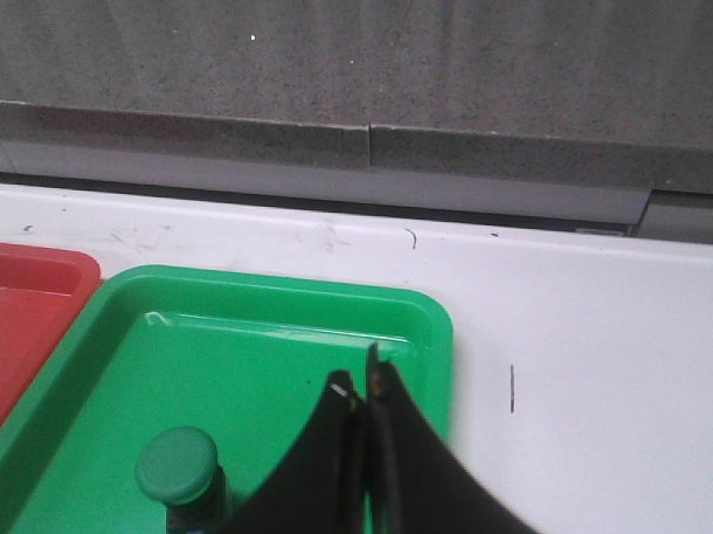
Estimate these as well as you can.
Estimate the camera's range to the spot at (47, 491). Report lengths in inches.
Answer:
13.3 in
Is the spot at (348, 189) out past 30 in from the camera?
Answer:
No
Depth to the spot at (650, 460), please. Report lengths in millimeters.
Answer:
349 mm
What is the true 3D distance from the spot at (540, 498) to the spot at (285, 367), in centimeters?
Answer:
17.9 cm
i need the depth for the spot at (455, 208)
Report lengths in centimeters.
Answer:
51.5 cm
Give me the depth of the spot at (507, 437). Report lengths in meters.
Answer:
0.363 m
